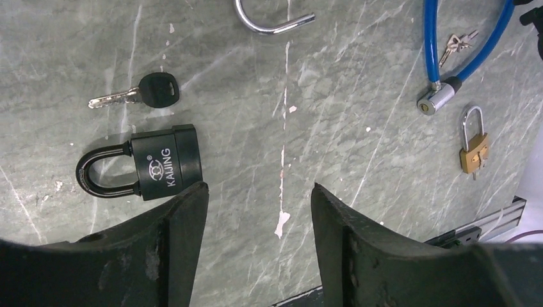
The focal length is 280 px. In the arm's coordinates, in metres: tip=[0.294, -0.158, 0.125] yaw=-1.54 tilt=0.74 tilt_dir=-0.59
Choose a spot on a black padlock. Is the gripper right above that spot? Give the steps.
Black padlock: at (164, 150)
Spot straight below the gripper: (203, 140)
Offset right in the image ≈ -0.036 m
Offset up in the image ≈ 0.002 m
Image right, in the arm's axes = (cos(yaw), sin(yaw)) = (cos(-1.54), sin(-1.54)) = (0.031, -1.000)
Image up, in the arm's axes = (-sin(yaw), cos(yaw)) = (1.000, 0.031)
Move = offset right · image right + offset up · image up = -0.036 · (0.031, -1.000) + 0.002 · (1.000, 0.031) = (0.001, 0.036) m
Goal = tip + move = (0.294, -0.158) + (0.001, 0.036) = (0.295, -0.122) m
Length of the move = √(0.001² + 0.036²) = 0.036 m
Lined up (within 0.02 m)? 0.036 ≥ 0.02, so no
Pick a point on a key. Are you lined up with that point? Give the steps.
Key: at (155, 92)
Spot straight below the gripper: (203, 140)
Offset right in the image ≈ -0.037 m
Offset up in the image ≈ 0.044 m
Image right, in the arm's axes = (cos(yaw), sin(yaw)) = (cos(-1.54), sin(-1.54)) = (0.031, -1.000)
Image up, in the arm's axes = (-sin(yaw), cos(yaw)) = (1.000, 0.031)
Move = offset right · image right + offset up · image up = -0.037 · (0.031, -1.000) + 0.044 · (1.000, 0.031) = (0.043, 0.038) m
Goal = tip + move = (0.294, -0.158) + (0.043, 0.038) = (0.337, -0.120) m
Length of the move = √(0.043² + 0.038²) = 0.057 m
Lined up (within 0.02 m)? 0.057 ≥ 0.02, so no
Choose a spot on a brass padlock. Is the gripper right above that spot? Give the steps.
Brass padlock: at (474, 153)
Spot straight below the gripper: (203, 140)
Offset right in the image ≈ 0.426 m
Offset up in the image ≈ -0.063 m
Image right, in the arm's axes = (cos(yaw), sin(yaw)) = (cos(-1.54), sin(-1.54)) = (0.031, -1.000)
Image up, in the arm's axes = (-sin(yaw), cos(yaw)) = (1.000, 0.031)
Move = offset right · image right + offset up · image up = 0.426 · (0.031, -1.000) + (-0.063) · (1.000, 0.031) = (-0.050, -0.428) m
Goal = tip + move = (0.294, -0.158) + (-0.050, -0.428) = (0.244, -0.586) m
Length of the move = √((-0.050)² + (-0.428)²) = 0.431 m
Lined up (within 0.02 m)? 0.431 ≥ 0.02, so no
